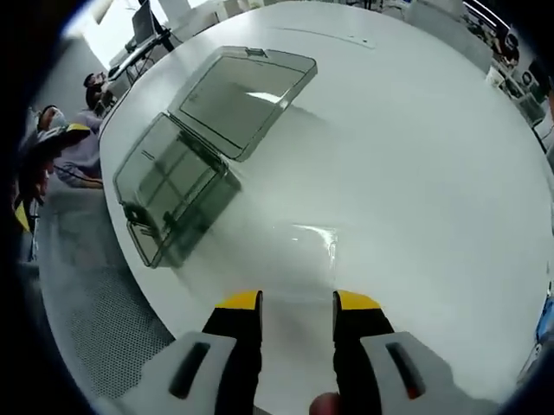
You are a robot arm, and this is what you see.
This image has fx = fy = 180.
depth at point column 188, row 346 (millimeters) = 46
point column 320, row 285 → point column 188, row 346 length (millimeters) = 116
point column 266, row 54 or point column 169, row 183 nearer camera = point column 266, row 54
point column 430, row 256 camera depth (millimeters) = 135
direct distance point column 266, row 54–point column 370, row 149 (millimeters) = 151
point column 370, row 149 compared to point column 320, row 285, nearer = point column 320, row 285
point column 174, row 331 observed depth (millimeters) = 140
